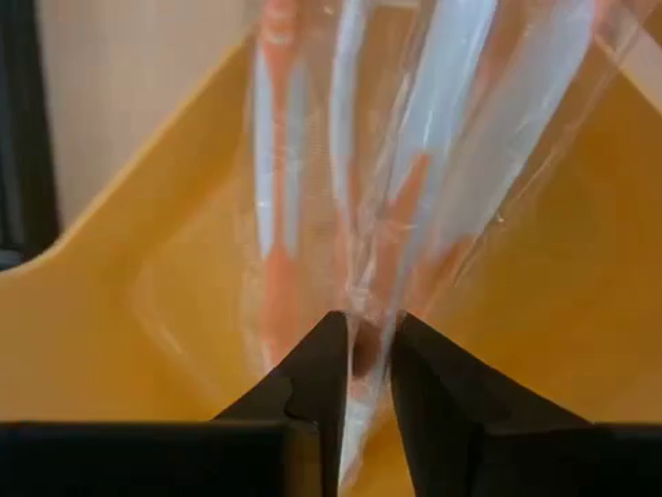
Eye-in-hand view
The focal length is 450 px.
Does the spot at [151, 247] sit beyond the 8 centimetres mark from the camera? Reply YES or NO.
YES
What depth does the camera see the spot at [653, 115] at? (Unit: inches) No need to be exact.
Approx. 5 inches
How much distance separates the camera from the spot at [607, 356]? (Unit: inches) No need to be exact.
Approx. 6 inches
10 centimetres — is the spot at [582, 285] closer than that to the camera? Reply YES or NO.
NO
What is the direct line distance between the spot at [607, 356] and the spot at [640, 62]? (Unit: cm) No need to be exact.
Approx. 10 centimetres
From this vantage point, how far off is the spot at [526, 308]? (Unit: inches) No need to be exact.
Approx. 6 inches
